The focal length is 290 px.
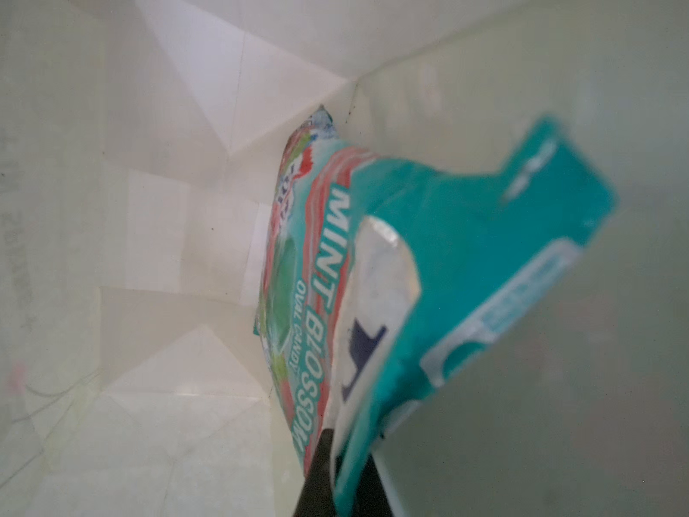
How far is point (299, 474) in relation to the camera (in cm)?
18.5

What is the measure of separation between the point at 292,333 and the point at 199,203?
0.554 feet

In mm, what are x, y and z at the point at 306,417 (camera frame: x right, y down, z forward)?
(-15, 58, 108)

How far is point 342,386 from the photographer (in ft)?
0.282

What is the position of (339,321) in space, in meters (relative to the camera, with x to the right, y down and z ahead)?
(-0.002, 0.020, 0.094)

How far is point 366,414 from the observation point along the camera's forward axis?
0.248ft

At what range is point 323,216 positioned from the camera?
0.357ft

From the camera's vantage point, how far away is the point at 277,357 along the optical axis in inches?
5.04

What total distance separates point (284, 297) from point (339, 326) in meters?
0.040

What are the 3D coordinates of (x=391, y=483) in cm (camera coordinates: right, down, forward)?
(2.3, 10.4, 13.7)

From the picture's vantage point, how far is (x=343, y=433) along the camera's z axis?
0.078 metres

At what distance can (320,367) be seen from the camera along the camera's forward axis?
0.104m

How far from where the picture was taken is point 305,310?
0.112m

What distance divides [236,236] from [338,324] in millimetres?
191

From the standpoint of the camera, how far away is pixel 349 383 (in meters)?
0.083
